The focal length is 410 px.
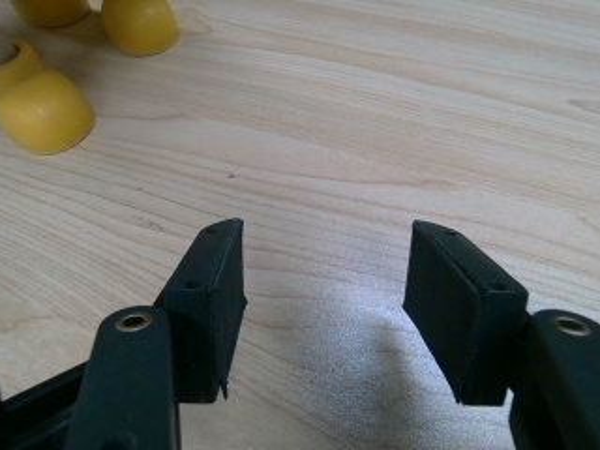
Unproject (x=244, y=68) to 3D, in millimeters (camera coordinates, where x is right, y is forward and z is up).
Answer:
(-27, 194, 75)

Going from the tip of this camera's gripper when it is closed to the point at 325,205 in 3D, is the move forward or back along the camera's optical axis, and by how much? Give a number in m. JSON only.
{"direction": "forward", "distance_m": 0.037}

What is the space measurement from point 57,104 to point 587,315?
0.669 feet

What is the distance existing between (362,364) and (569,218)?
0.297 feet

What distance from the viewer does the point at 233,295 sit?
0.090 meters

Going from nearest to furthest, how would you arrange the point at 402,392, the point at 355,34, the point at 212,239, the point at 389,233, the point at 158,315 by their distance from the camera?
the point at 158,315 < the point at 212,239 < the point at 402,392 < the point at 389,233 < the point at 355,34

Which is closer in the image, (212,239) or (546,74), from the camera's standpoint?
(212,239)

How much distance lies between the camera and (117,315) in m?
0.068

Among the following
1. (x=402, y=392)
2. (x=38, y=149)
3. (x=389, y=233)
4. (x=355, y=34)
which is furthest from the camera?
(x=355, y=34)

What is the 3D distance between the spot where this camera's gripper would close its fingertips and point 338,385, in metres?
0.039

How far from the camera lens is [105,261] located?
0.139m

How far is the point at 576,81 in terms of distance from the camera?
0.596ft

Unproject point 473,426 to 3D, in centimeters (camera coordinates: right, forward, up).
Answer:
(4.6, 11.0, -5.4)

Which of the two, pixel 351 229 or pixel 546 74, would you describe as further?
pixel 546 74

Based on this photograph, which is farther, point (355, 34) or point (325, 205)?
point (355, 34)

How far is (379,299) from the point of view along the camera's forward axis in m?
0.129

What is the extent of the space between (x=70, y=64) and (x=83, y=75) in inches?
0.54

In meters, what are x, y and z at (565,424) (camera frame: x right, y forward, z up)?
(0.034, 0.053, -0.026)

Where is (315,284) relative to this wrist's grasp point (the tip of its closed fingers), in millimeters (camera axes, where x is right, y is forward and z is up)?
(-1, 20, -13)

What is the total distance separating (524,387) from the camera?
0.068m

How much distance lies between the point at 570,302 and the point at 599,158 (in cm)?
6.6

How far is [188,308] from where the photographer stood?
0.233ft

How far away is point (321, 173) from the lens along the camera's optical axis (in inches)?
6.19

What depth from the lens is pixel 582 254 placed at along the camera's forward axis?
13.6 cm

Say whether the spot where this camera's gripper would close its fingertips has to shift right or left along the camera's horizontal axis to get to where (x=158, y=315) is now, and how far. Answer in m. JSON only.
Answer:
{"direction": "left", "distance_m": 0.030}

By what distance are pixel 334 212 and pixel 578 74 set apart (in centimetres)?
13.4

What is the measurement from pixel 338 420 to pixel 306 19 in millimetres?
193
